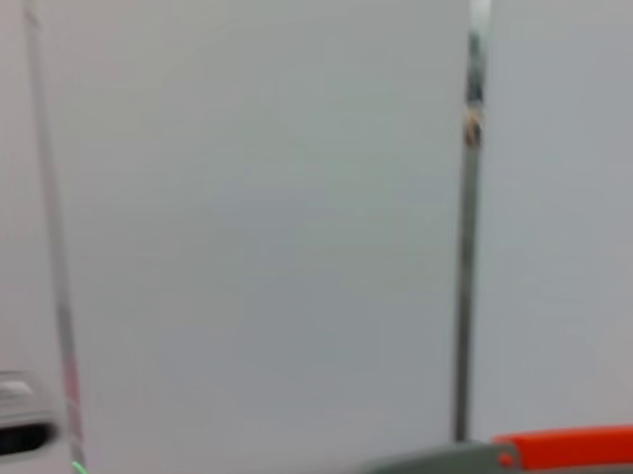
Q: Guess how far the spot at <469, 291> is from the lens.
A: Looks like 79 centimetres.
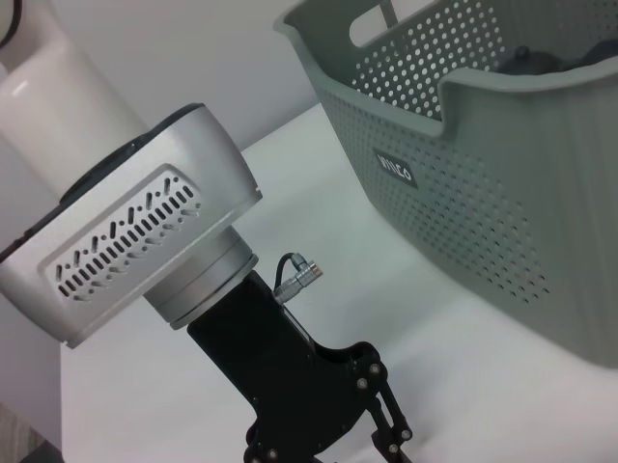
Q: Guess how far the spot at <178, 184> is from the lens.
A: Looks like 24 centimetres.
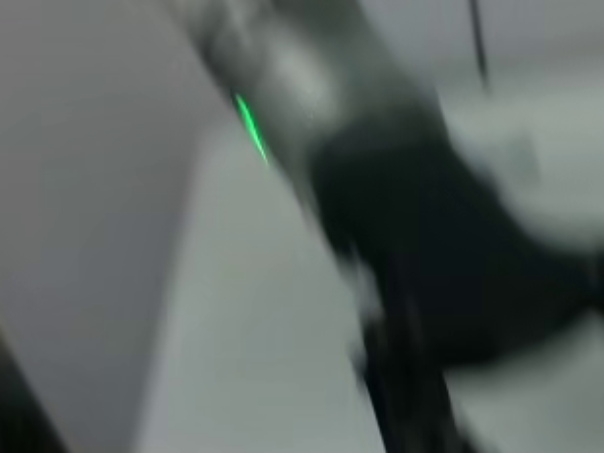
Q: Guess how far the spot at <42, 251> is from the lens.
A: Looks like 90 centimetres.
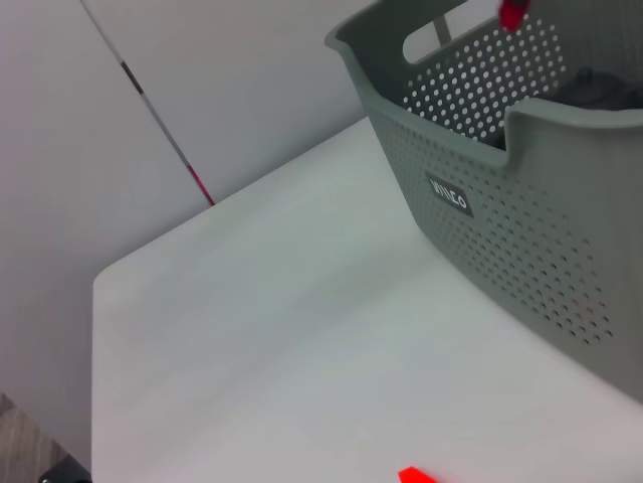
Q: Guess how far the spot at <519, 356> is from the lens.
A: Looks like 40 centimetres.
